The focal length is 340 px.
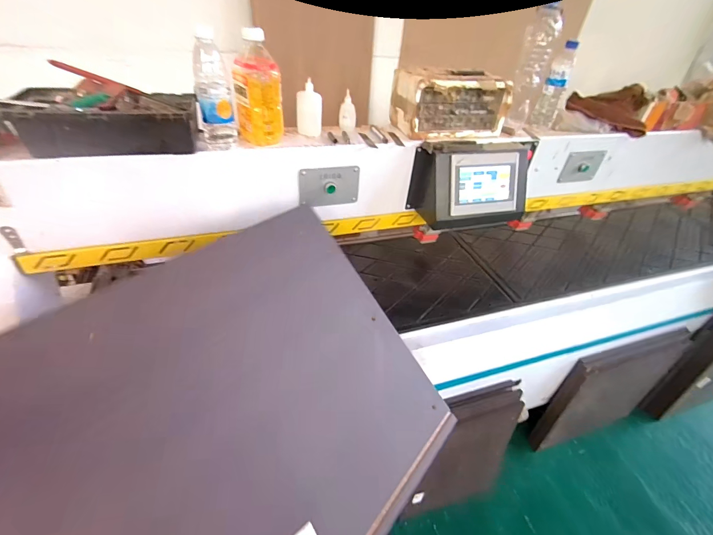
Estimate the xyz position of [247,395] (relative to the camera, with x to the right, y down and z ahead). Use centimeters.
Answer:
(-18.7, 22.1, 58.5)

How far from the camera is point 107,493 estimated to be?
1.435 ft

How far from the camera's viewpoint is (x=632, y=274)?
1.308m

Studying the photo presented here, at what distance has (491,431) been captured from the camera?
1.341 m

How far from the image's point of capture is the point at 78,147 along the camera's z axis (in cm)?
63.5

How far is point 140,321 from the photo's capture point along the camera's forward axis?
510mm

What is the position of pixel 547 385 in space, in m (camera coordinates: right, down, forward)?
(0.811, 0.499, 1.438)

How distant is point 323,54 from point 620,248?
62.61 inches

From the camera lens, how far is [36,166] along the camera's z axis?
24.83 inches

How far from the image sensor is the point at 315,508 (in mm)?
549

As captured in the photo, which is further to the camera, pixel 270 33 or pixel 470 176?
pixel 270 33

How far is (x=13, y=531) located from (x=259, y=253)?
46.5cm

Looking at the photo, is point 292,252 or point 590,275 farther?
point 590,275

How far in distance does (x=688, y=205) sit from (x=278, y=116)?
2.014 metres

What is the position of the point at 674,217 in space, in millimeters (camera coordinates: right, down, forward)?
(1556, -244, 1660)

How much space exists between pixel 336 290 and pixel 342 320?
0.203 feet

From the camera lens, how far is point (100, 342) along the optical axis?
0.475 m

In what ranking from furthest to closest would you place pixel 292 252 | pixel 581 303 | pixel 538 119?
pixel 581 303 > pixel 538 119 > pixel 292 252

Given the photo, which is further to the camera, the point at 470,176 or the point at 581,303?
the point at 581,303

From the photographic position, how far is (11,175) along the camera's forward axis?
62.4 cm

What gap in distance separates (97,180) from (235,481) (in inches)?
25.06

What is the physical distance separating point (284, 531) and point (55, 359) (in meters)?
0.409

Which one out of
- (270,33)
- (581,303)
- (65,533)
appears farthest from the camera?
(270,33)
